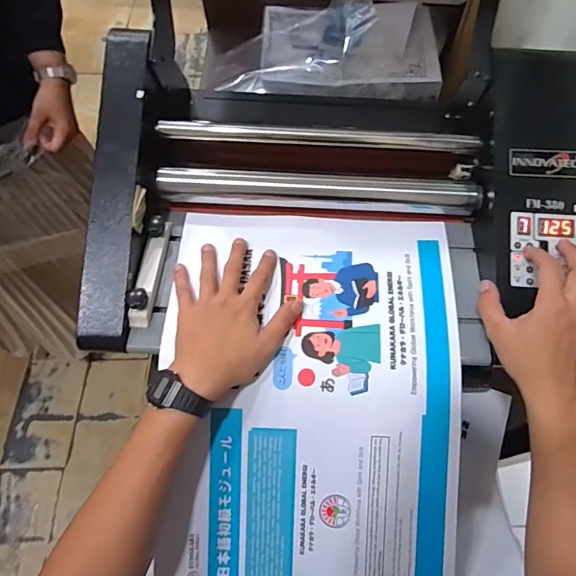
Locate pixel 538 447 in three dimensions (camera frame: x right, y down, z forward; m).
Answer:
(0.236, 0.151, 0.388)

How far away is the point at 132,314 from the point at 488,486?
521 mm

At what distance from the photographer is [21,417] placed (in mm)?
1313

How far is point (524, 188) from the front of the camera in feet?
1.517

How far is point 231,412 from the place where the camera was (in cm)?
46.0

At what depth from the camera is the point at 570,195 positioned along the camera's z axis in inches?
18.21

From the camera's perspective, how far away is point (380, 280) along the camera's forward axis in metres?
0.496

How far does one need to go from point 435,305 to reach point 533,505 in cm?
21.7

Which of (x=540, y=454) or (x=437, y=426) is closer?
(x=540, y=454)

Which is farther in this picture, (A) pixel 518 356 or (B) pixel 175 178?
(B) pixel 175 178

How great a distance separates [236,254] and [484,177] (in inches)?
12.23

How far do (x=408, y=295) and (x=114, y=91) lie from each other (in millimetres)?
402

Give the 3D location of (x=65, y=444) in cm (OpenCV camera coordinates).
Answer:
(-63.0, 44.8, 127.9)

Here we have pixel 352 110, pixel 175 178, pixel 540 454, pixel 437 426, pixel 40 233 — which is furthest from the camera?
pixel 40 233

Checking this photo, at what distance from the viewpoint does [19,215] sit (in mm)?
898

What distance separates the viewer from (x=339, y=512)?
0.459 m

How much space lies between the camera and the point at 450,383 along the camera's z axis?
0.447 m

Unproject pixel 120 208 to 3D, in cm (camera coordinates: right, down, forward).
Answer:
(-18.0, -8.5, 48.4)

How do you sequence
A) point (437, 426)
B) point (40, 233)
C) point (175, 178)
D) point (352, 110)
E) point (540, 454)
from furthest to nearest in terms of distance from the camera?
point (40, 233), point (352, 110), point (175, 178), point (437, 426), point (540, 454)

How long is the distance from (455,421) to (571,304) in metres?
0.164

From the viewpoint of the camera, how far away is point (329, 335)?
1.538ft

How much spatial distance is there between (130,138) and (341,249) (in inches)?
10.50

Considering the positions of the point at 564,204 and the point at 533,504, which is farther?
the point at 564,204
